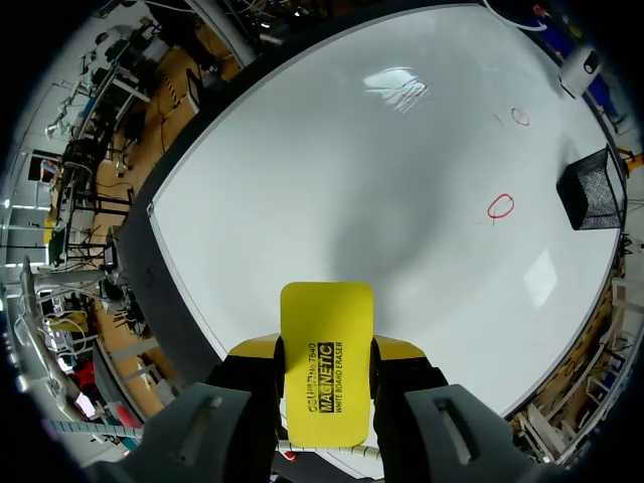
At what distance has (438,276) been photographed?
175 mm

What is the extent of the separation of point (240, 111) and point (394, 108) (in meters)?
0.19

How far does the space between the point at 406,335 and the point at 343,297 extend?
0.12 meters

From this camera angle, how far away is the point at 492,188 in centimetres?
16.1

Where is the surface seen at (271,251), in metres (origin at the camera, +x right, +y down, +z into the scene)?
(-0.056, 0.005, 0.205)

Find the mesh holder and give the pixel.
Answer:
(592, 189)

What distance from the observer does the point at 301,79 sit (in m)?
0.20

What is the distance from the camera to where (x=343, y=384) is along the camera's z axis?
0.09m

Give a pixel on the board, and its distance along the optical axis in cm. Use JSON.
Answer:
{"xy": [332, 181], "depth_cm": 19.4}

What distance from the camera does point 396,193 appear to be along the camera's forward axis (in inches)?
7.17

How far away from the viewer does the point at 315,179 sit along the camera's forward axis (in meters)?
0.20

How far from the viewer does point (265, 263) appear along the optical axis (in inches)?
8.14

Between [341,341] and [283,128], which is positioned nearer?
[341,341]

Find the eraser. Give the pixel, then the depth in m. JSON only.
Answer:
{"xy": [328, 322], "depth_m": 0.097}

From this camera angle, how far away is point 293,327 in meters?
0.10

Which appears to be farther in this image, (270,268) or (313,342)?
(270,268)

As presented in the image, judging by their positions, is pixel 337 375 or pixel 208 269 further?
pixel 208 269

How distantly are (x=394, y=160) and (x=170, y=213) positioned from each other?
0.29 metres

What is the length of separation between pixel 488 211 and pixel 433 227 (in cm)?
6.6

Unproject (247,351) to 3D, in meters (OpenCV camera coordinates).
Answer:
(-0.035, 0.046, 0.080)
